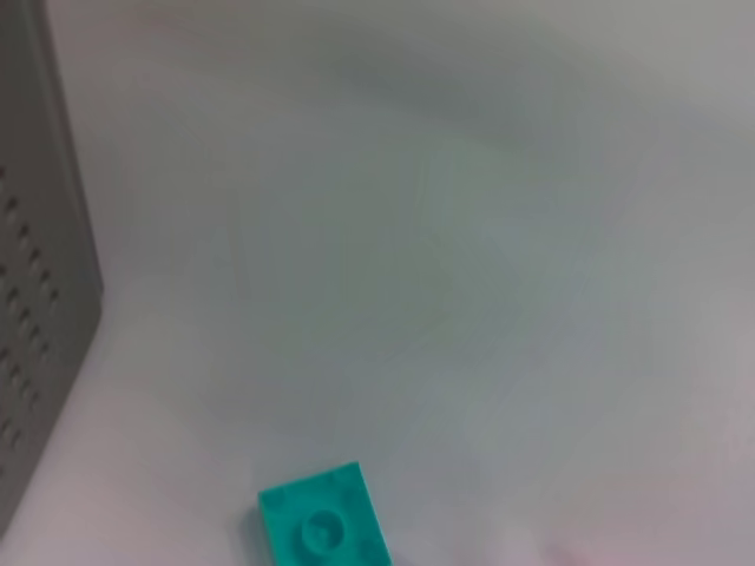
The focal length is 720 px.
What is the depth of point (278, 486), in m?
0.22
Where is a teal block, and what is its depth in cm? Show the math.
Position in the image: (325, 526)
Endpoints: (269, 546), (375, 512)
Span in pixels = √((375 − 269)² + (546 − 512)²) = 111 px
Actual span ≈ 3.2 cm
Depth = focal length × actual span ÷ span in pixels = 720 × 3.2 ÷ 111 = 20.8 cm
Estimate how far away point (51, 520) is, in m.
0.21
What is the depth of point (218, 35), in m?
0.30
